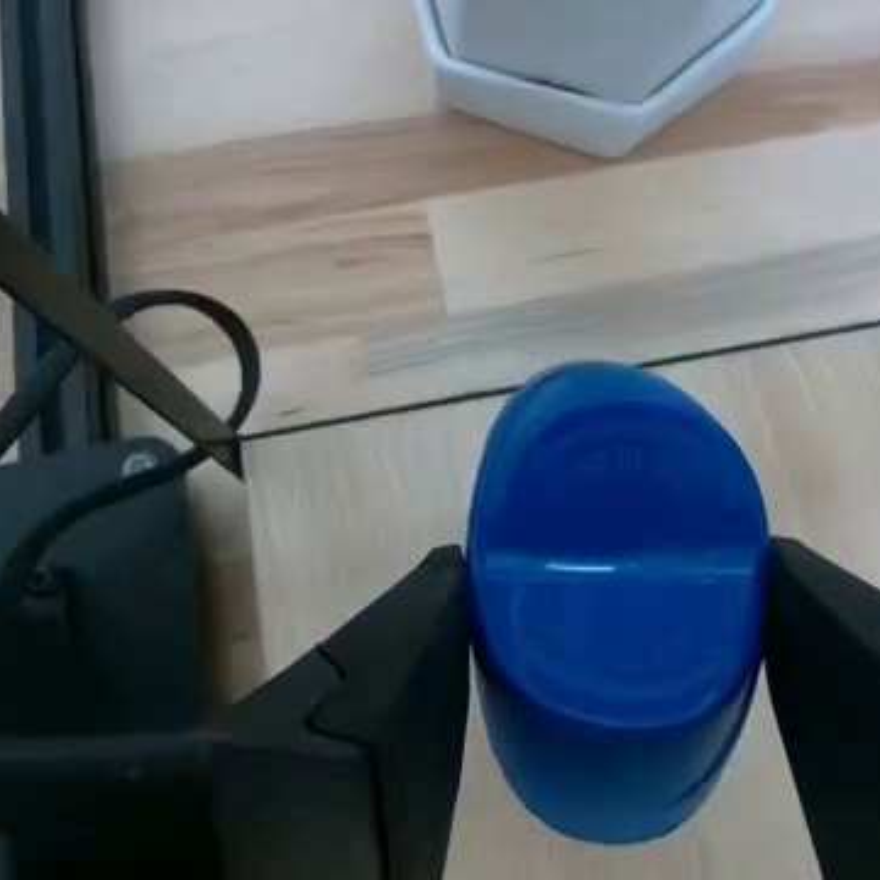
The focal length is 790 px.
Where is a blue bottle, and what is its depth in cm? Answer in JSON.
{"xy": [619, 534], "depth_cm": 9.9}
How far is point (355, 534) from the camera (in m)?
0.190
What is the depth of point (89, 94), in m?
0.277
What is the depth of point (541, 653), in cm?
9.2
